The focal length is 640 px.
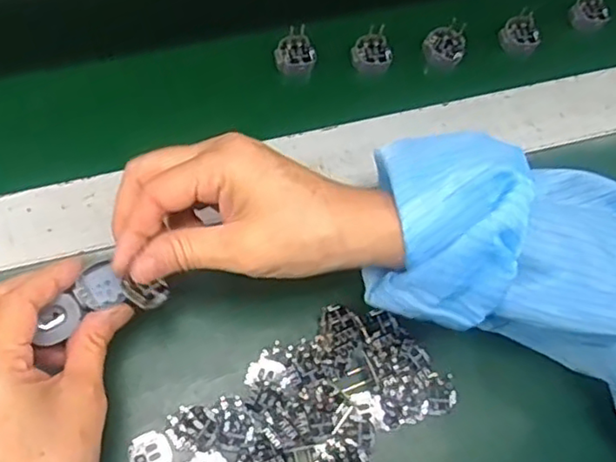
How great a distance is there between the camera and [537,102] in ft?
1.521

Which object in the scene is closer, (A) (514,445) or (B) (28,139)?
(A) (514,445)

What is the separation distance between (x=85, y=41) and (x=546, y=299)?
1.057 meters

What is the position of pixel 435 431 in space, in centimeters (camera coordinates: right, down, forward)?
(7.2, 11.7, 37.4)

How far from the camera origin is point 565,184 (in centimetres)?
37.0

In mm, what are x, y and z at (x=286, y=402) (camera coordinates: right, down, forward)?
(-14, 98, 364)

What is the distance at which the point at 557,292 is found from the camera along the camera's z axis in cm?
33.2

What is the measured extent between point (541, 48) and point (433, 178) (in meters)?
0.234

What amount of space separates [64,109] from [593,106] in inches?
30.07

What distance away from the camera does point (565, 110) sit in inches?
18.35

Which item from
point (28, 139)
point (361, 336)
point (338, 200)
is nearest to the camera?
point (338, 200)

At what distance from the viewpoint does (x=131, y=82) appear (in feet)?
3.275

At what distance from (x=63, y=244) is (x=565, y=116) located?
351mm

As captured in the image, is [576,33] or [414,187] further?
[576,33]

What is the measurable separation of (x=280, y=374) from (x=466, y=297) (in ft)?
0.388

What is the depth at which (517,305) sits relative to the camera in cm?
33.1

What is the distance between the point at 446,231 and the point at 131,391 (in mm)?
198

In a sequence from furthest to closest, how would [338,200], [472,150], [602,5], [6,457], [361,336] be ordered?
1. [602,5]
2. [361,336]
3. [472,150]
4. [338,200]
5. [6,457]

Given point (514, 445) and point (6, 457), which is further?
point (514, 445)

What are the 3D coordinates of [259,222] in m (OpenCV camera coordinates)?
(-0.024, -0.004, 0.296)

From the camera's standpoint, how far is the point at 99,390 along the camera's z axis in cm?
29.7

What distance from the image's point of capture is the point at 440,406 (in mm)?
378

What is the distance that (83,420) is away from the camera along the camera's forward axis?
28.1cm
